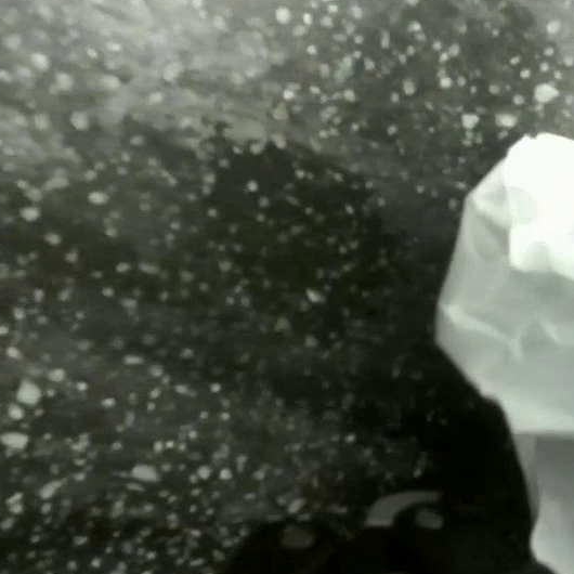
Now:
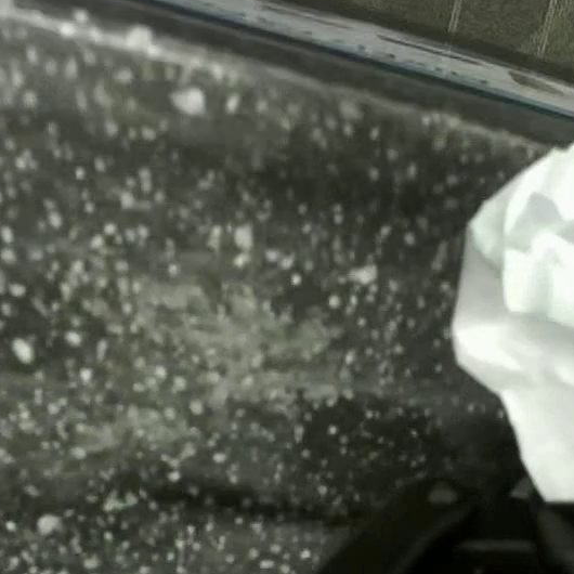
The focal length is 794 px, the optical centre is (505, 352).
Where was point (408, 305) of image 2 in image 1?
[371, 40]
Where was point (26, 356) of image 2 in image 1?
out of view
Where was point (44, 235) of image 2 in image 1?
out of view
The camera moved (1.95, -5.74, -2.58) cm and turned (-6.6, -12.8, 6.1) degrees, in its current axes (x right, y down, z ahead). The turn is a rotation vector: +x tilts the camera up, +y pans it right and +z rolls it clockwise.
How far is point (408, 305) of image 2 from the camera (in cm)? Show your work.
In image 1: (371, 40)
Lens distortion: small
With the camera's turn undone = (371, 40) rotated by (6.6, 12.8, -6.1) degrees = (509, -57)
Parallax in y = -57 - 305 = -362 px
Pixels from centre = -57 - 352 = -409 px
Depth = (focal length * move down - pixels from centre * move ahead) / parallax = (794 * (-5.74) - (-409) * (-2.58)) / (-362) = (-4557.56 - 1055.22) / (-362) = -5612.78 / (-362) = 15.5 cm
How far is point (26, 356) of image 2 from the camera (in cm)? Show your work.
In image 1: out of view, so can't triangulate
Depth ≈ 15.3 cm
